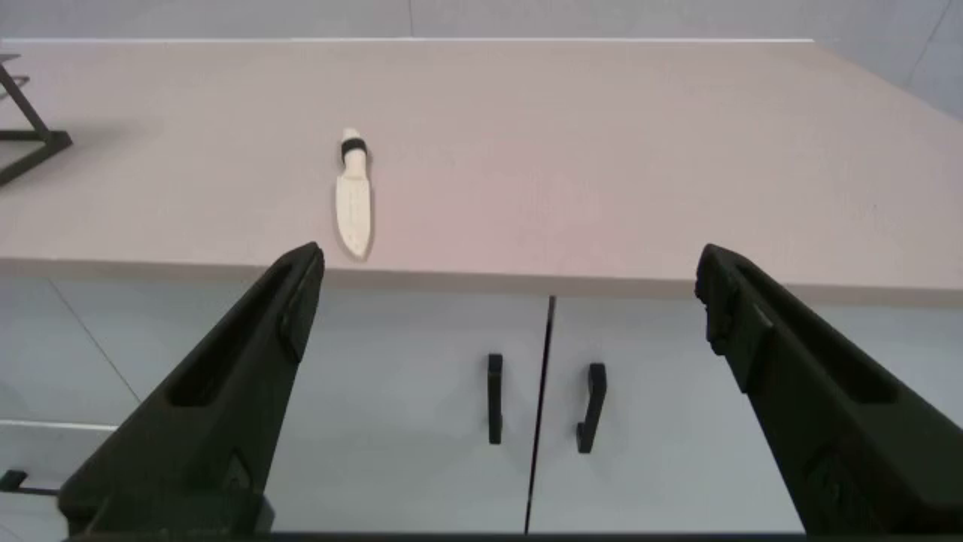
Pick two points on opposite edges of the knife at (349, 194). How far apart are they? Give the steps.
Physical size ≈ 2.8 cm
Edge pixels: (334, 195), (370, 194)
Size in the image = √((370 - 334)² + (195 - 194)²) = 36 px
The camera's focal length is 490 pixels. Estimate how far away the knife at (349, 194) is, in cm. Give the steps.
Distance from the camera = focal length × physical size / size in the image = 490 × 2.8 / 36 = 38.1 cm
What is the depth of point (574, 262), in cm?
32.2
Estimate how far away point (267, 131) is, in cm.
47.4
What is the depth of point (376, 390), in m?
0.413
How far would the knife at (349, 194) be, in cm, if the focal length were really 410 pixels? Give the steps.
Distance from the camera = focal length × physical size / size in the image = 410 × 2.8 / 36 = 31.9 cm
